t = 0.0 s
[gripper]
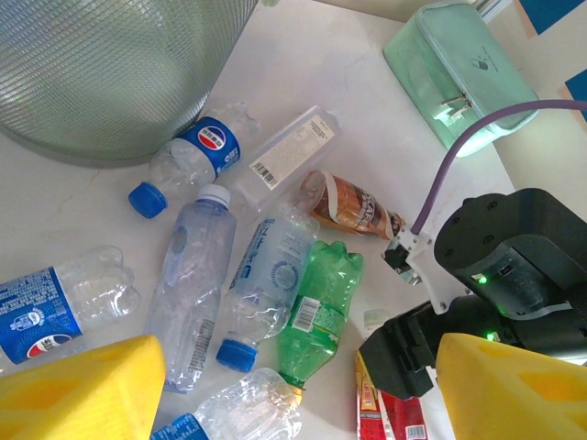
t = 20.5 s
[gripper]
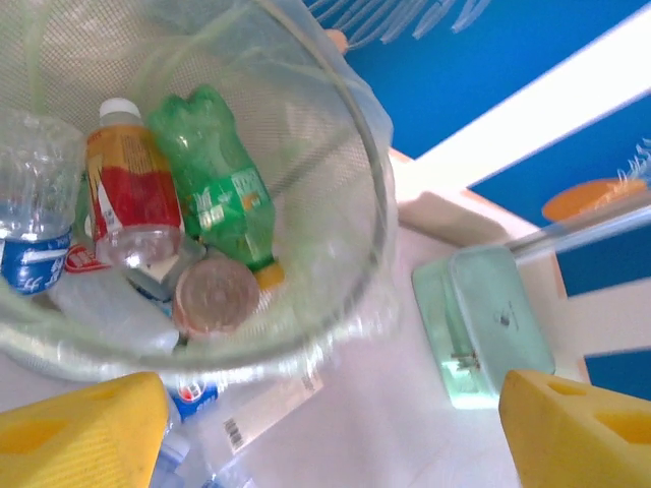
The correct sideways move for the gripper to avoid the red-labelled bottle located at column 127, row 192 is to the right.
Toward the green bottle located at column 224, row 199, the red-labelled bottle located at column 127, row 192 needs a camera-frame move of 6 cm right, 0 cm down and 2 cm forward.
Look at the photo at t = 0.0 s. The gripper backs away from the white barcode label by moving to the left.
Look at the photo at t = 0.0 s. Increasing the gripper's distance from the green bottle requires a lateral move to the left.
